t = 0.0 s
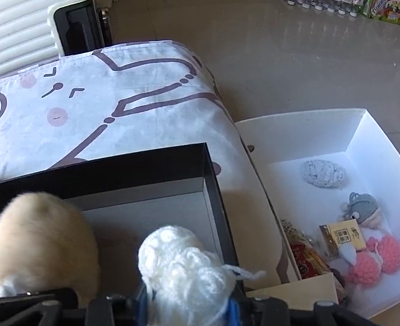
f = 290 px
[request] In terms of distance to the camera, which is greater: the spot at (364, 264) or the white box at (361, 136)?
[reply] The white box at (361, 136).
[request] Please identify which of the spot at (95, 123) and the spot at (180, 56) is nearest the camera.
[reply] The spot at (95, 123).
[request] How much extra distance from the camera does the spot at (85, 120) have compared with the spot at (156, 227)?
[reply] ~3.9 inches.
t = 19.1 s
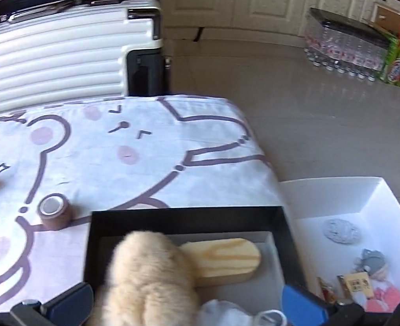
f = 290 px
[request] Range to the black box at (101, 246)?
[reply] ~10.8 inches.
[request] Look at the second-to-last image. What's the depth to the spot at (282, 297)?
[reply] ~8.7 inches.
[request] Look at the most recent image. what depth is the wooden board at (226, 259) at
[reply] ~11.6 inches.
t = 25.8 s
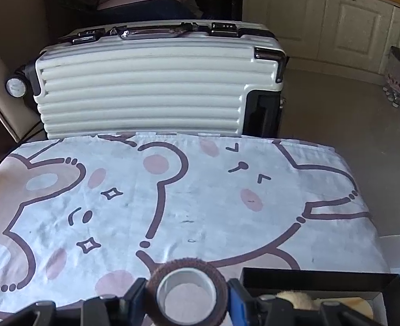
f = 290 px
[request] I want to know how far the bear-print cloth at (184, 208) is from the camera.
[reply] ~17.2 inches.
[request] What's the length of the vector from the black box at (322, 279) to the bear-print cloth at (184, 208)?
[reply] ~9.0 inches.
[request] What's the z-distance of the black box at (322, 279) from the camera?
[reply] ~11.3 inches.
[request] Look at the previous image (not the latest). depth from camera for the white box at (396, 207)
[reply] ~19.5 inches.
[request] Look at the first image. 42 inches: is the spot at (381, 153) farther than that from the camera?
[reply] No.
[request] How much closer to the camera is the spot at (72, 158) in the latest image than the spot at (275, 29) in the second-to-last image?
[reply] 31.4 inches.
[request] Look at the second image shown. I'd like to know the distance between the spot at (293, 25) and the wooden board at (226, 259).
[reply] ~54.0 inches.
